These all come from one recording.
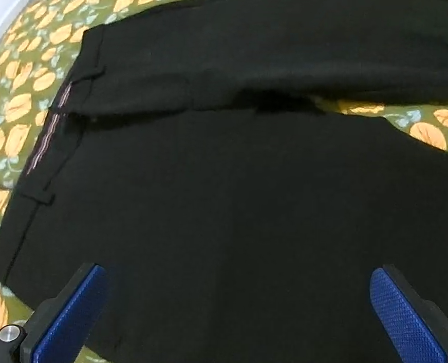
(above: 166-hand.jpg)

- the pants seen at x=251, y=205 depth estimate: 229 mm
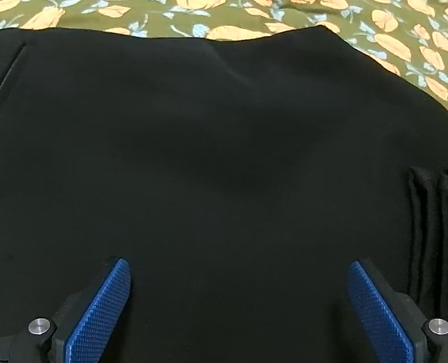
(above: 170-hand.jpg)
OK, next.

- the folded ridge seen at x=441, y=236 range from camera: 144 mm
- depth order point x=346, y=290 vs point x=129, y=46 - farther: point x=129, y=46
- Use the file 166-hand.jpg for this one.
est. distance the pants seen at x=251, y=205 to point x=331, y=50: 172 mm
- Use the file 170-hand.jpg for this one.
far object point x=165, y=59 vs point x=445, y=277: point x=165, y=59
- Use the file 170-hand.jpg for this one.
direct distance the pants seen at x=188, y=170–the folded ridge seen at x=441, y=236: 143 mm
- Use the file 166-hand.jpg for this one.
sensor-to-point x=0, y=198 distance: 303 mm
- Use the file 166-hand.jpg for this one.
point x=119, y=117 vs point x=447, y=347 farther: point x=119, y=117
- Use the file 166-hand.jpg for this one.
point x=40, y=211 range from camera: 265 mm
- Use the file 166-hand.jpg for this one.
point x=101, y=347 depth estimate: 210 mm
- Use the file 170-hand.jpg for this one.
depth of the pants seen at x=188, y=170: 157 mm
